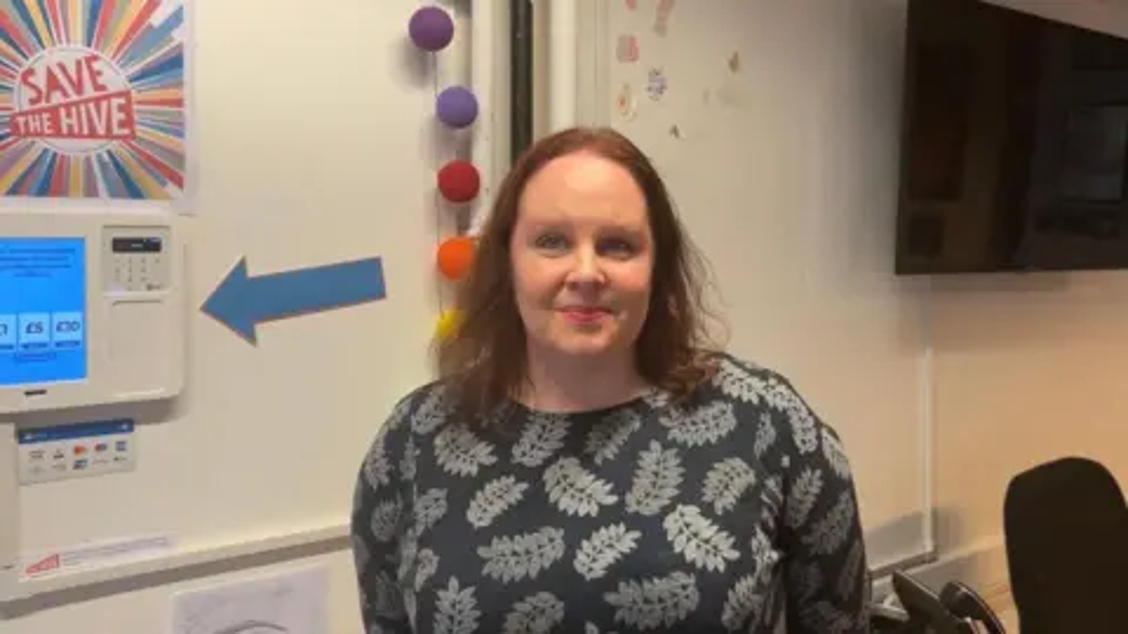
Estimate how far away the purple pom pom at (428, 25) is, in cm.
178.1
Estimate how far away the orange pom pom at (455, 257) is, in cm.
183.4
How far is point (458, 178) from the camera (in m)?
1.83
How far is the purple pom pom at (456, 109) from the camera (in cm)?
182.3
